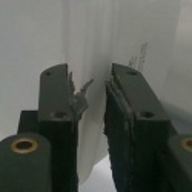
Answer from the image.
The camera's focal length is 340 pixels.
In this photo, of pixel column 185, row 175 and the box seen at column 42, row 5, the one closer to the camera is pixel column 185, row 175.
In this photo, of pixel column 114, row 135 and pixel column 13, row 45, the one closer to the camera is pixel column 114, row 135.
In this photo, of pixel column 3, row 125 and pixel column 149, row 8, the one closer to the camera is pixel column 149, row 8.
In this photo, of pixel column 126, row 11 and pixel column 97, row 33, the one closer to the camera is pixel column 97, row 33.
